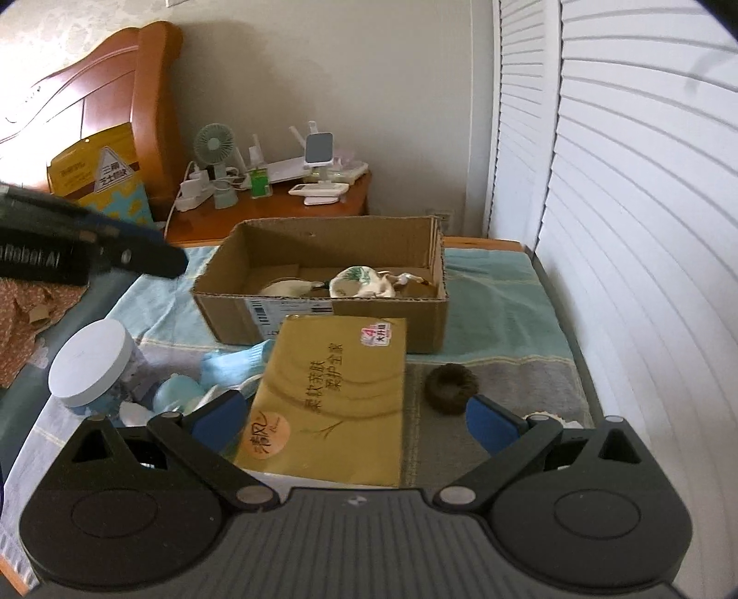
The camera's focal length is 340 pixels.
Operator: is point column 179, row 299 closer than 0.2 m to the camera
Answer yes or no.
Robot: No.
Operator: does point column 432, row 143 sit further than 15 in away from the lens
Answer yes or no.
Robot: Yes.
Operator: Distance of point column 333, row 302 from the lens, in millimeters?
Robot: It's about 270 mm away.
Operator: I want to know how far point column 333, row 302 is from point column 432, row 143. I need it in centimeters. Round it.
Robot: It's about 77 cm.
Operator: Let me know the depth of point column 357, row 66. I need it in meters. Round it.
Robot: About 0.72 m.
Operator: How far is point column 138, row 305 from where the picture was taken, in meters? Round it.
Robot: Point column 138, row 305 sits about 0.40 m away.
